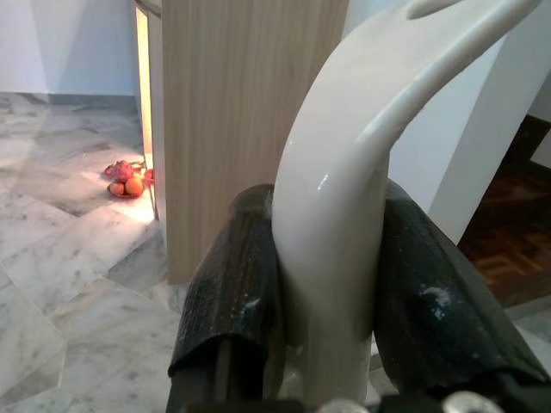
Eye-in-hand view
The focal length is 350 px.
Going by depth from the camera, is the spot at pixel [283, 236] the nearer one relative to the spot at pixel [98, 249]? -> Yes.
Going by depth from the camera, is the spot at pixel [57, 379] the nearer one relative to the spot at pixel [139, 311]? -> Yes.
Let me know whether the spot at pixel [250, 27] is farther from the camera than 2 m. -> No.
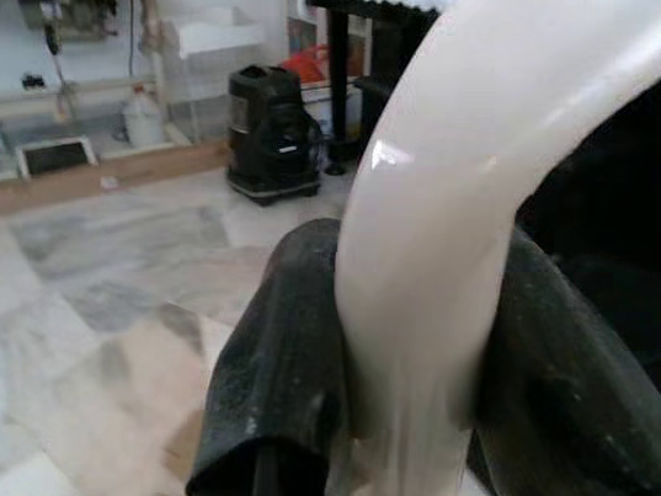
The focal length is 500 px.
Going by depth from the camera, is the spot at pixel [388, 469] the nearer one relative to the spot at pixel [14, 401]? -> Yes.
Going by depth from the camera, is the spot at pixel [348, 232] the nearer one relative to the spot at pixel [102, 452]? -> Yes.
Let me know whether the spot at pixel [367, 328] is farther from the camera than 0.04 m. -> Yes.
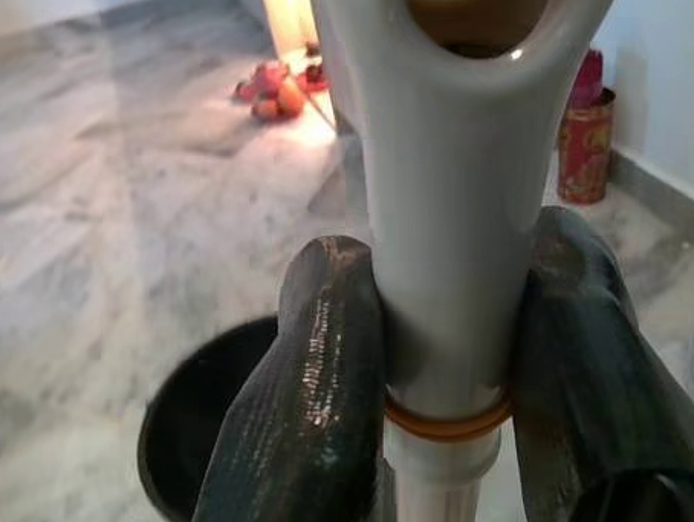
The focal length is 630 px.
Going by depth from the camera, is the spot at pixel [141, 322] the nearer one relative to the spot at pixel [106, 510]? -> No.
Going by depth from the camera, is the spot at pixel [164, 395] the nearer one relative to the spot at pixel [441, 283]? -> No.
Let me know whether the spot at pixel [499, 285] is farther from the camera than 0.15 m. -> No.
